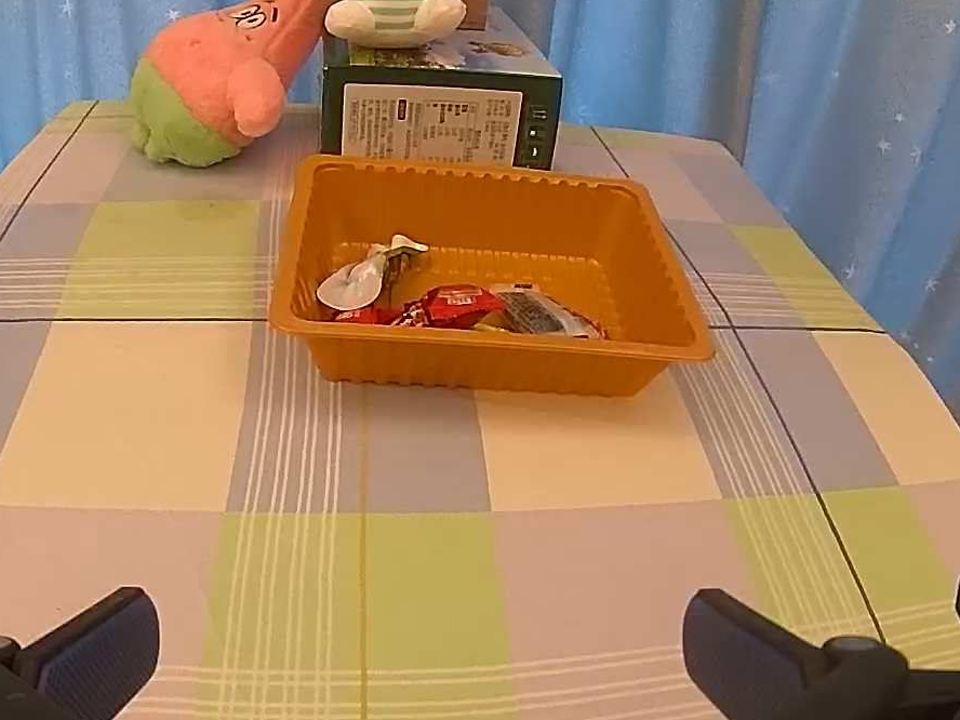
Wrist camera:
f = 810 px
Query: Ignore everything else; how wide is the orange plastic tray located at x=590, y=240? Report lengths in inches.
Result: Something like 10.8 inches.
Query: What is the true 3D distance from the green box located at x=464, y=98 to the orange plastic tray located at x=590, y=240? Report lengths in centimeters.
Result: Just about 16.0 centimeters.
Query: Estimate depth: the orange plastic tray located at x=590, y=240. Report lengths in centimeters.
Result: 63.6 centimeters.
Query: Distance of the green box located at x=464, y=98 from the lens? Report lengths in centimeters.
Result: The camera is 64.7 centimeters from the green box located at x=464, y=98.
